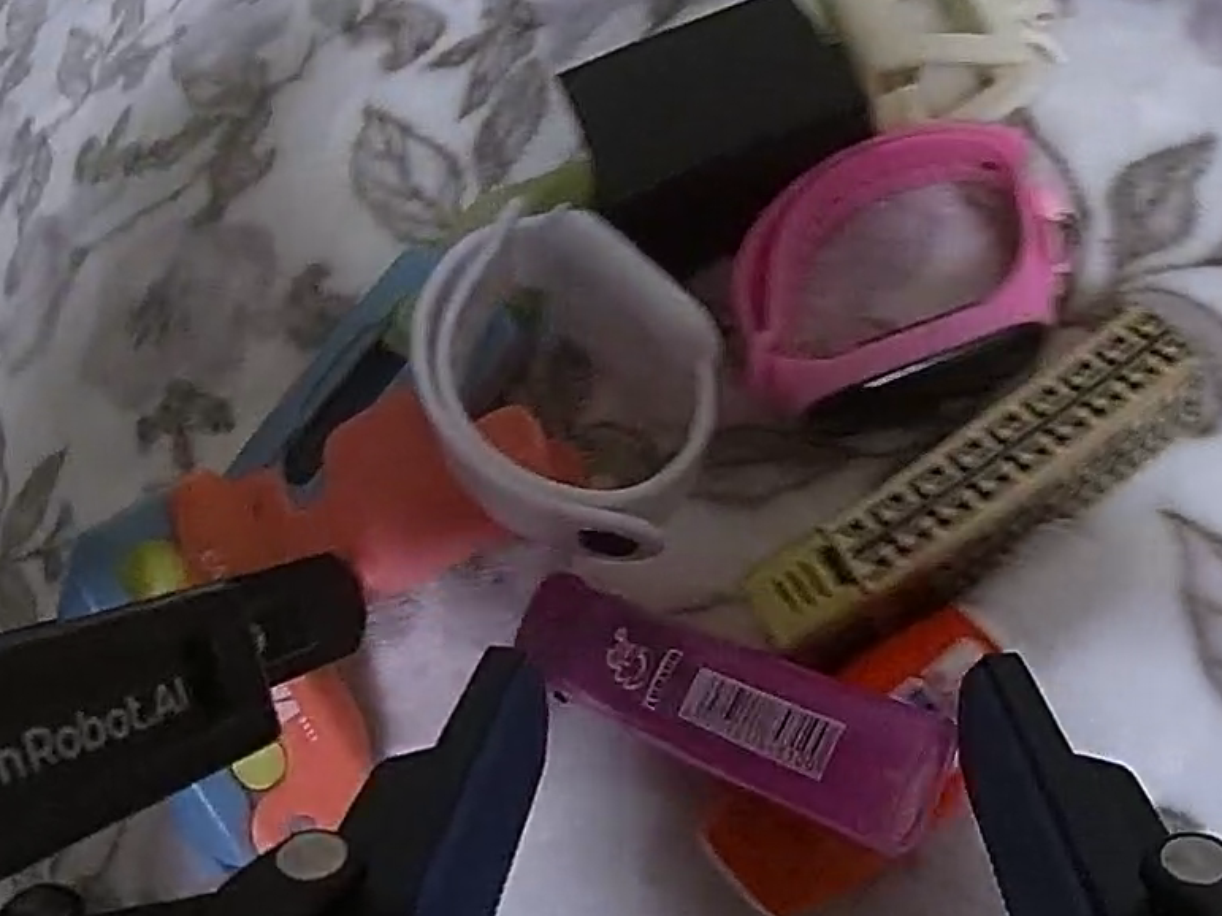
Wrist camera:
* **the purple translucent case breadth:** 0.019 meters
